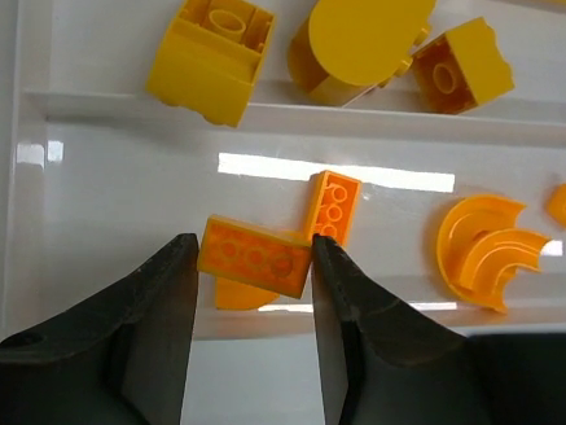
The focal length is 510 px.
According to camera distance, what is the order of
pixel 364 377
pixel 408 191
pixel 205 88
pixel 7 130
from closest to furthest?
pixel 364 377 < pixel 205 88 < pixel 7 130 < pixel 408 191

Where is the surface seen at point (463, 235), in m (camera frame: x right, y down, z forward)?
(0.076, 0.010, 0.215)

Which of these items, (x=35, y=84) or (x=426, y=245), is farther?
(x=426, y=245)

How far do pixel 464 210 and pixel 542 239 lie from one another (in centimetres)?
3.4

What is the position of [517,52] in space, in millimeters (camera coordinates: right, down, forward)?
(110, -75, 234)

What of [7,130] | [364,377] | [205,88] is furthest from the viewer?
[7,130]

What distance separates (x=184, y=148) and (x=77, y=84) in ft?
0.154

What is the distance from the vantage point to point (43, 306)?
0.186m

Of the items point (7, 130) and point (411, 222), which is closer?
point (7, 130)

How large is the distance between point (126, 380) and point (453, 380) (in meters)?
0.051

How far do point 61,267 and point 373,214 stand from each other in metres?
0.125

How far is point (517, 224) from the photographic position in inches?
9.11

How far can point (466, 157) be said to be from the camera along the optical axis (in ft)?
0.743

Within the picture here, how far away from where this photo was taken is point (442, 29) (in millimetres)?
225

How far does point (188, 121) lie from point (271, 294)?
0.075 meters

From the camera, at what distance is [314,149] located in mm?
211

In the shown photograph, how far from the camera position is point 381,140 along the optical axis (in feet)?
0.713

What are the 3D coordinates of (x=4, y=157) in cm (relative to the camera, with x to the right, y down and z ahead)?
(-10.4, -2.1, 18.6)

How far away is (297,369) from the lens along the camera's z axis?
20.8 centimetres

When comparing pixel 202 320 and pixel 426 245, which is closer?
pixel 202 320

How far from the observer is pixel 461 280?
0.212 metres

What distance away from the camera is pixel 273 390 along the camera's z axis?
0.675ft

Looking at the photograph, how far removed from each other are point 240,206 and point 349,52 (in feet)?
0.238
